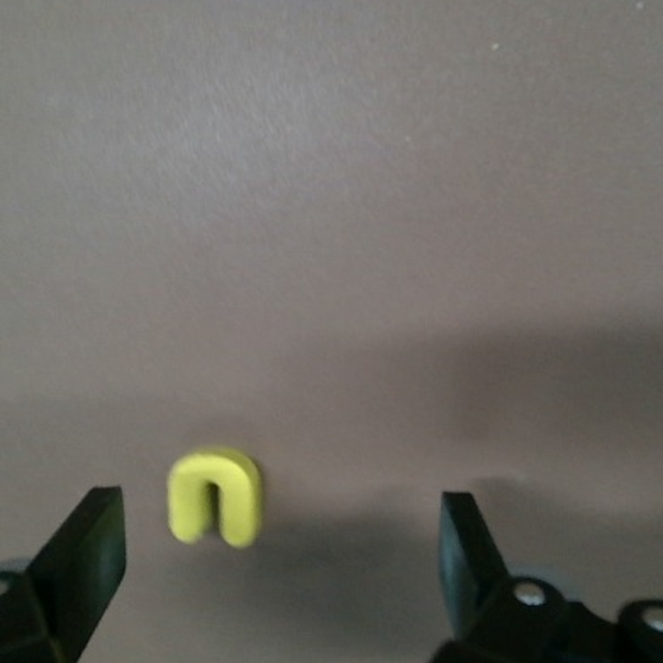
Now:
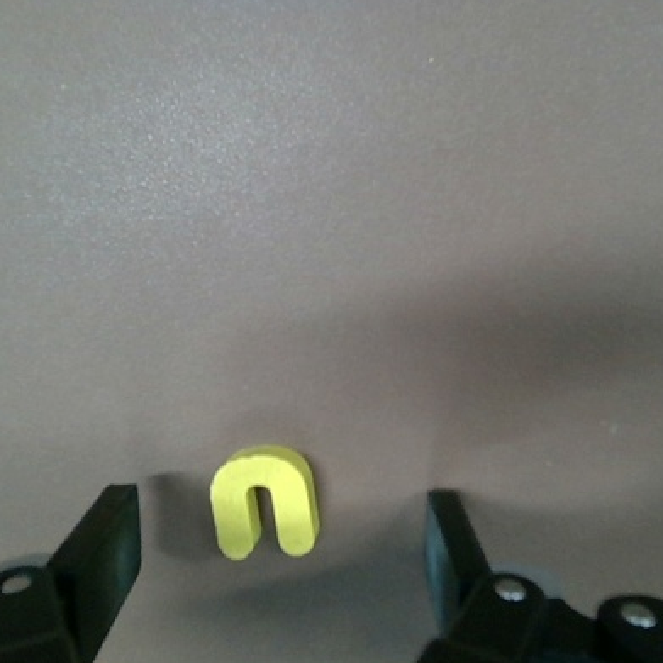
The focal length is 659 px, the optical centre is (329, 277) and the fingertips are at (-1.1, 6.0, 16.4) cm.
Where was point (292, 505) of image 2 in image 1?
[237, 502]
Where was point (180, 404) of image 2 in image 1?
[155, 401]
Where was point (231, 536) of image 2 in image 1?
[182, 522]
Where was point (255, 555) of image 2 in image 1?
[204, 540]
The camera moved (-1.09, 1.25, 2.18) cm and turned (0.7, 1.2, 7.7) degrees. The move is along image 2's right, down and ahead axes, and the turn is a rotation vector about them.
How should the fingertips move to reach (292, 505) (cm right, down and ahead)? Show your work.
Match in image 1: (237, 502)
Lens distortion: small
Without the rotation = (237, 502) rotated by (-0.7, -1.2, -7.7) degrees = (254, 523)
Disparity in x = 254 - 292 = -38 px
Pixels from centre = 254 - 329 = -75 px
Depth = (focal length * move right - pixels from centre * move ahead) / disparity = (659 * (-1.09) - (-75) * 2.18) / (-38) = (-718.31 - (-163.5)) / (-38) = -554.81 / (-38) = 14.6 cm
Right of the camera = (x - centre x) * depth / focal length = (292 - 329) * 14.6 / 659 = -0.8 cm
Down from the camera = (y - centre y) * depth / focal length = (505 - 277) * 14.6 / 659 = 5.1 cm
From the fingertips = (right, down, depth) - fingertips = (-0.8, 5.1, 14.6) - (-1.1, 6.0, 16.4) = (0.3, -0.9, -1.8) cm
If I closed now, would that point be between the fingertips? maybe
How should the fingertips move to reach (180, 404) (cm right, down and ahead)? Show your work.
Match in image 1: (155, 401)
Lens distortion: small
Without the rotation = (155, 401) rotated by (-0.7, -1.2, -7.7) degrees = (159, 433)
Disparity in y = 433 - 404 = 29 px
Pixels from centre = 433 - 277 = 156 px
Depth = (focal length * move down - pixels from centre * move ahead) / disparity = (659 * 1.25 - 156 * 2.18) / 29 = (823.75 - 340.08) / 29 = 483.67 / 29 = 16.7 cm
Right of the camera = (x - centre x) * depth / focal length = (180 - 329) * 16.7 / 659 = -3.8 cm
Down from the camera = (y - centre y) * depth / focal length = (404 - 277) * 16.7 / 659 = 3.2 cm
From the fingertips = (right, down, depth) - fingertips = (-3.8, 3.2, 16.7) - (-1.1, 6.0, 16.4) = (-2.7, -2.8, 0.3) cm
If I closed now, would that point be between the fingertips? no
